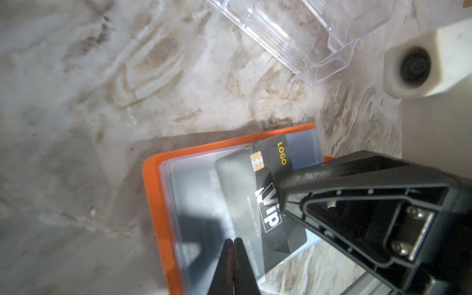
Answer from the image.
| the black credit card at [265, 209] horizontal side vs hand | Right. |
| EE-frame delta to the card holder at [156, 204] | 4 centimetres left, then 2 centimetres up, then 1 centimetre forward. |
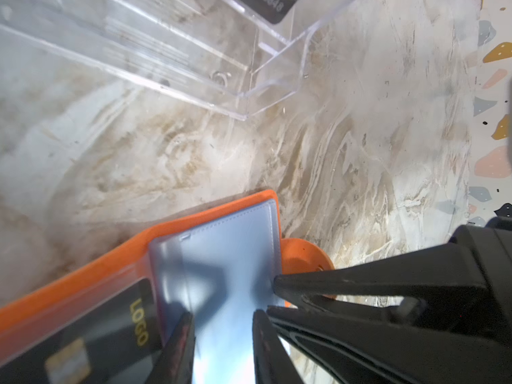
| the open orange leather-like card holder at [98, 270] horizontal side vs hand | Left. |
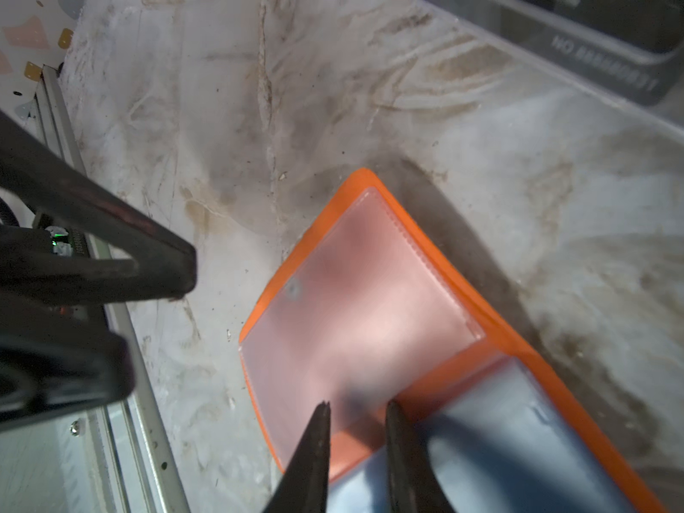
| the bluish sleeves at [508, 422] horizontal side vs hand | Right. |
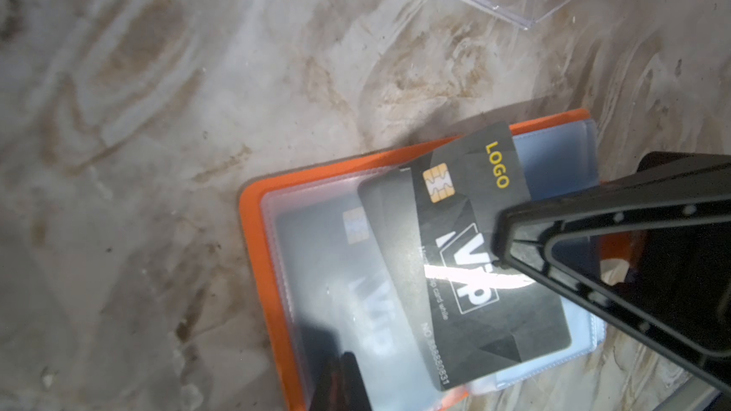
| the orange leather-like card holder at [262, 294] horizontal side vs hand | Left. |
